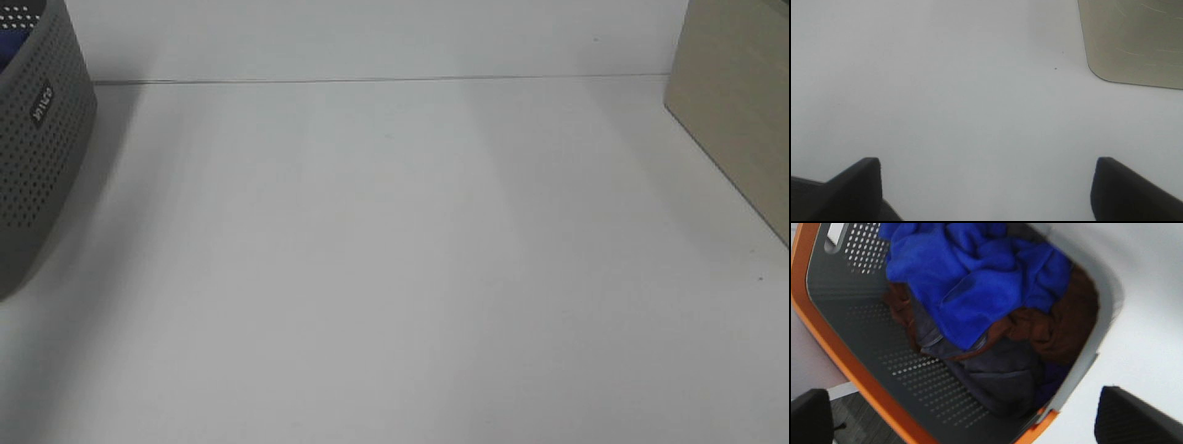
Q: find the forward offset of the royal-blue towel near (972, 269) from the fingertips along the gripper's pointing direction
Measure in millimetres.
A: 299
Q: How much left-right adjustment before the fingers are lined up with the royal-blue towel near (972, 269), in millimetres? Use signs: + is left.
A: -14
